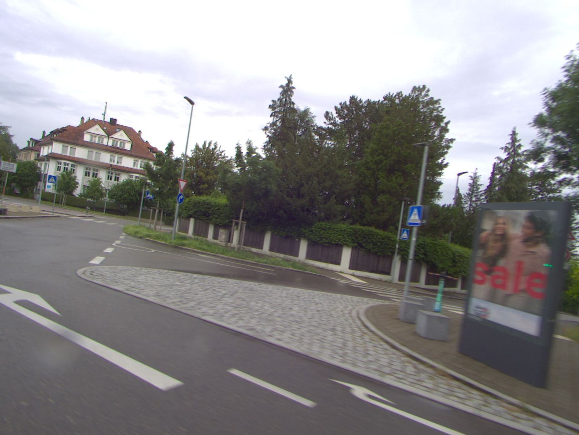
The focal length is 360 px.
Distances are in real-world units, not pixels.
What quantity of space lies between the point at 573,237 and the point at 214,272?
10.0 metres

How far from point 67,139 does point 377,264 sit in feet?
211

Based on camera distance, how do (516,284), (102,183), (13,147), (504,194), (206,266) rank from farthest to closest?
(13,147) → (102,183) → (504,194) → (206,266) → (516,284)

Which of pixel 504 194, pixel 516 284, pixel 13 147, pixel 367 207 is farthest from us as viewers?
pixel 13 147

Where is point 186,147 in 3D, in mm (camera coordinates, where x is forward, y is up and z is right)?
(20650, 3928, -5999)

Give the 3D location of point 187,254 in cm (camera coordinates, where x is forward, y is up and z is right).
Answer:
(1734, -174, -503)

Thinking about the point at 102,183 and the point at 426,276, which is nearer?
the point at 426,276

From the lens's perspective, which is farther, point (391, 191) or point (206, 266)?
point (391, 191)

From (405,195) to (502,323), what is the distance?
58.6 feet

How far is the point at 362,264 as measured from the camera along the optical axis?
22118 mm

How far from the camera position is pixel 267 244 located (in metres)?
24.8

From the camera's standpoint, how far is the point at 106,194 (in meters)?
61.8

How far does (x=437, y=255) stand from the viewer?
24.2 meters

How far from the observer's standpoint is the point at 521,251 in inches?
219

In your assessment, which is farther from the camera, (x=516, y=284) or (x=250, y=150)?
(x=250, y=150)

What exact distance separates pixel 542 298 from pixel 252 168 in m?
15.9

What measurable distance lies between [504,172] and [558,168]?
3193cm

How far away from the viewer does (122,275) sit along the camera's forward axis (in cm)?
857

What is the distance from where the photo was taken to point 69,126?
6666cm

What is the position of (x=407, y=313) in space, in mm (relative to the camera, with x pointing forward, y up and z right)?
(8456, -2155, 2740)

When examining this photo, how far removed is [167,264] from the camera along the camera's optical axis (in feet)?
41.0

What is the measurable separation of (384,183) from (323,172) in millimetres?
3933

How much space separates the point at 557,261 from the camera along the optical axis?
16.6ft
